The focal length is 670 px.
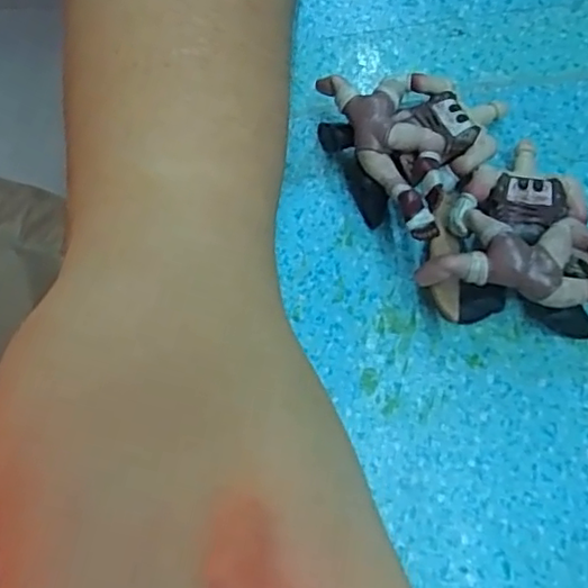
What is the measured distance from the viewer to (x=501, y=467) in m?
0.193

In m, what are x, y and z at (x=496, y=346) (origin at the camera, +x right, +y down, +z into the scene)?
(0.059, 0.013, 0.203)

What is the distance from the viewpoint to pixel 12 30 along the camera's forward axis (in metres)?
1.233

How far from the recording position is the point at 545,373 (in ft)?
0.656

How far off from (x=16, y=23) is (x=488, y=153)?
1276mm

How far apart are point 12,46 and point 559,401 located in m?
1.328

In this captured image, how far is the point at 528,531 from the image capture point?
0.188 m

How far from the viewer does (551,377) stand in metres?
0.200

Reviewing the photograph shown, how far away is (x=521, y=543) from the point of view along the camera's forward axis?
0.187 m

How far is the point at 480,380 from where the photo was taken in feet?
0.656

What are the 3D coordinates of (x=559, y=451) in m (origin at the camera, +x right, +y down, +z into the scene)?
(0.072, 0.040, 0.193)

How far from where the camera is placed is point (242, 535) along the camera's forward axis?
0.097 meters

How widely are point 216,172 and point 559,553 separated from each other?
13.3 centimetres

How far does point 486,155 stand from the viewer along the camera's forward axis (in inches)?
8.19

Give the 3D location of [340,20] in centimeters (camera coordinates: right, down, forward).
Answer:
(1.8, -10.6, 24.4)
